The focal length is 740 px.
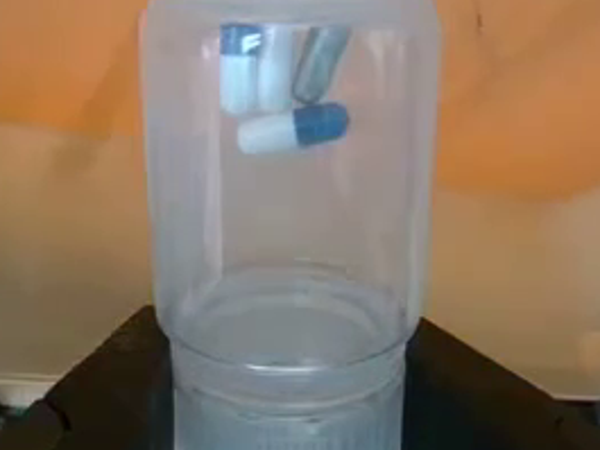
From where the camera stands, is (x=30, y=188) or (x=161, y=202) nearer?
(x=161, y=202)

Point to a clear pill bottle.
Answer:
[288,238]

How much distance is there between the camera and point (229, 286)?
0.310ft

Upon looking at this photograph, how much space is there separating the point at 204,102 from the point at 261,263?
22mm

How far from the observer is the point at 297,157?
90mm

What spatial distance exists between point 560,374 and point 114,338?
0.564 ft

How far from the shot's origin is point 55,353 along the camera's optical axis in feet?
0.559

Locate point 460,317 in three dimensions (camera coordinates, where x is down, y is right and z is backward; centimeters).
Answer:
(2.8, 4.8, -22.7)

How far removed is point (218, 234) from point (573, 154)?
17.2 centimetres

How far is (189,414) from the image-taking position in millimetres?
96

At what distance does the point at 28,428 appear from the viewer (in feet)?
0.225

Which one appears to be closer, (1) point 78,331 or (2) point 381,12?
(2) point 381,12

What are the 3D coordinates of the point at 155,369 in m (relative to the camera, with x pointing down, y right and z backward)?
(0.017, -0.017, -0.086)

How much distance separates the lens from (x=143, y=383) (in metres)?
0.081

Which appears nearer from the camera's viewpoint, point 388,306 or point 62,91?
point 388,306

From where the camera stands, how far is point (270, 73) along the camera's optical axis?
86 millimetres

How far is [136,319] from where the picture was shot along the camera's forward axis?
0.343ft

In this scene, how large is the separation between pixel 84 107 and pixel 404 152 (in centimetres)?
11.3
